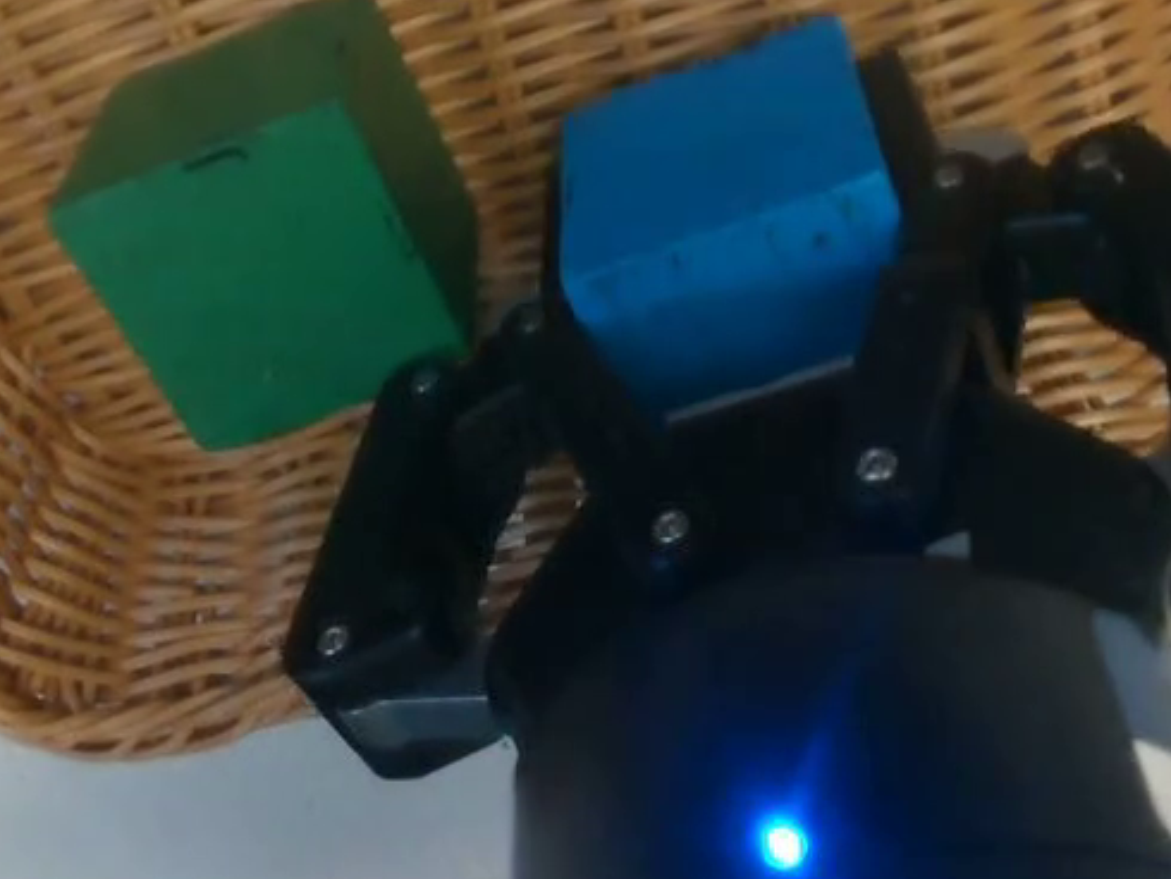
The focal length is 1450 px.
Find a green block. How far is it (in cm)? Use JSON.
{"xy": [261, 204], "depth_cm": 21.3}
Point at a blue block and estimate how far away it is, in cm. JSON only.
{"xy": [787, 228], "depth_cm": 18.9}
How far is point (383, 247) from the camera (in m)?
0.217
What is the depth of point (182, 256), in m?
0.219
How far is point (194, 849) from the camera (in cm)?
40.3
